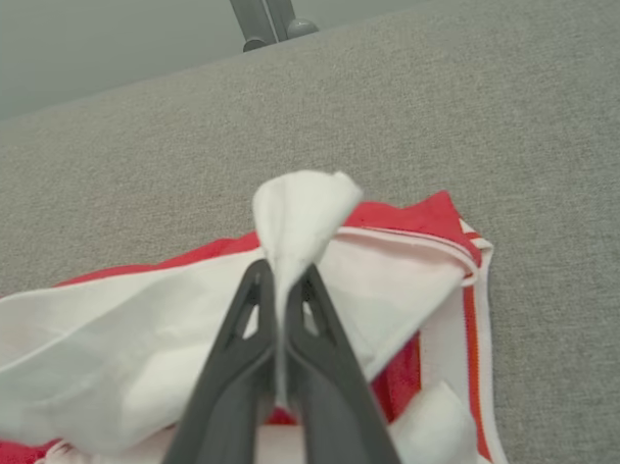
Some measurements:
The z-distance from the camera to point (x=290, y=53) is 0.364m.
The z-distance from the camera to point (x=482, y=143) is 0.241m.
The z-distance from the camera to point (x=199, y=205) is 0.258m.
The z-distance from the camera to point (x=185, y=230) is 0.249m.
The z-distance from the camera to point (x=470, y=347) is 0.170m.
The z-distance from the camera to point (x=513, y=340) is 0.177m.
